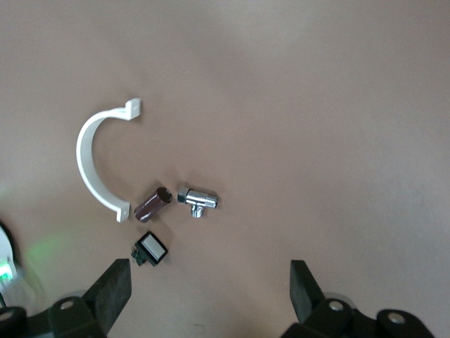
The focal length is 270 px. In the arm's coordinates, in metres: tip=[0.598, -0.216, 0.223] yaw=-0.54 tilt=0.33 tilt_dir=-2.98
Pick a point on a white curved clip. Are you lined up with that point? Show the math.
White curved clip: pixel (119, 205)
Where the gripper would land: (261, 169)
Offset right in the picture ≈ -0.227 m
Offset up in the picture ≈ -0.072 m
Picture right, in the arm's axes = (cos(yaw), sin(yaw)) = (cos(-0.54), sin(-0.54)) = (0.858, -0.514)
Picture up, in the arm's axes = (-sin(yaw), cos(yaw)) = (0.514, 0.858)
Move = offset right · picture right + offset up · picture up = -0.227 · (0.858, -0.514) + (-0.072) · (0.514, 0.858) = (-0.232, 0.055) m
New position = tip + move = (0.598, -0.216) + (-0.232, 0.055) = (0.366, -0.161) m
Length of the move = √((-0.232)² + 0.055²) = 0.238 m
Lined up (within 0.02 m)? 0.238 ≥ 0.02, so no
